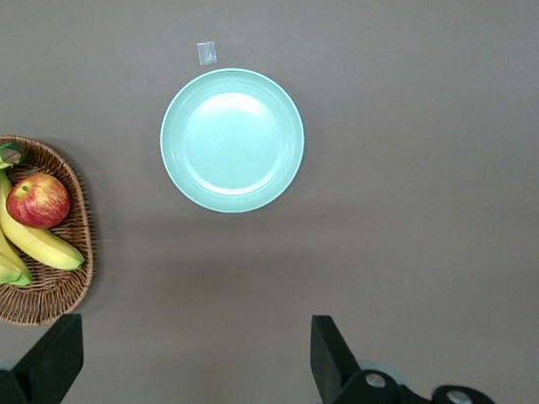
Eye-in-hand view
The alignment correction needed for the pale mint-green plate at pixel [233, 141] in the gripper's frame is one inch right and three inches up.
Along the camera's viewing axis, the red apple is twenty inches out.
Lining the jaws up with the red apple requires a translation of nine inches left and zero inches up.
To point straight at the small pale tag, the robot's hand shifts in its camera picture up.
